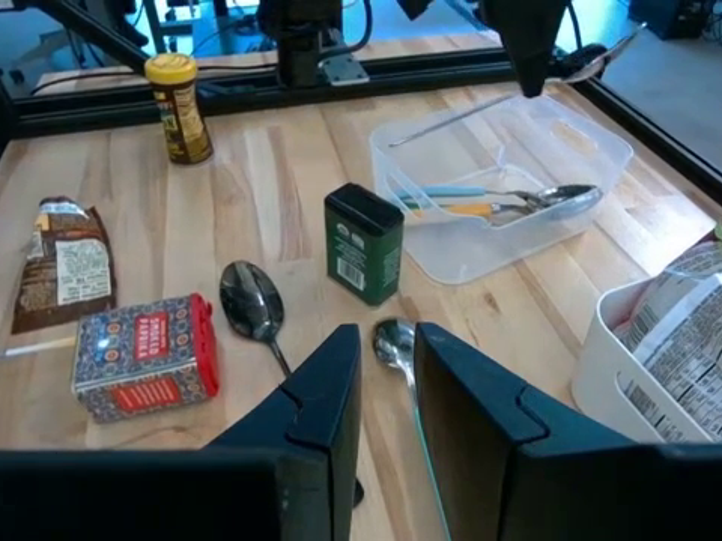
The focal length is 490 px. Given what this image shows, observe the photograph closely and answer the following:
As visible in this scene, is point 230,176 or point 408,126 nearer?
point 230,176

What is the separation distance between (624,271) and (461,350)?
0.396m

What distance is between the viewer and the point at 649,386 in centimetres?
26.0

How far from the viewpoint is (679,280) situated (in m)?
0.272

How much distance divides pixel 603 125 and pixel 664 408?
0.454 meters

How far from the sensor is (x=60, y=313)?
0.379 meters

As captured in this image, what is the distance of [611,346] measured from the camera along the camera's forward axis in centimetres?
27.7

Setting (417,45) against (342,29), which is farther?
(417,45)

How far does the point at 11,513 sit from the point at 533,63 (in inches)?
15.65

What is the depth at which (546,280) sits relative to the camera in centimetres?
41.7

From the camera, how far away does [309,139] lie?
573 mm

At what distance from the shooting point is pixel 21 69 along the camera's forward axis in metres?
2.570

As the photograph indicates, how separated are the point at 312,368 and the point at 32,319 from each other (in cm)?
38.6

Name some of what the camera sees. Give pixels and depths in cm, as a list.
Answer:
- green tin [363, 238]: 34.6 cm

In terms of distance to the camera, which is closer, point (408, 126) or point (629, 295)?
point (629, 295)

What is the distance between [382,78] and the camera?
64.8 cm

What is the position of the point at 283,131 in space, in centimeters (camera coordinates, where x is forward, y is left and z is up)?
(58.7, 9.3, 16.8)

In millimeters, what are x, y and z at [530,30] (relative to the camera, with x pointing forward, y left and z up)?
(344, -119, 169)
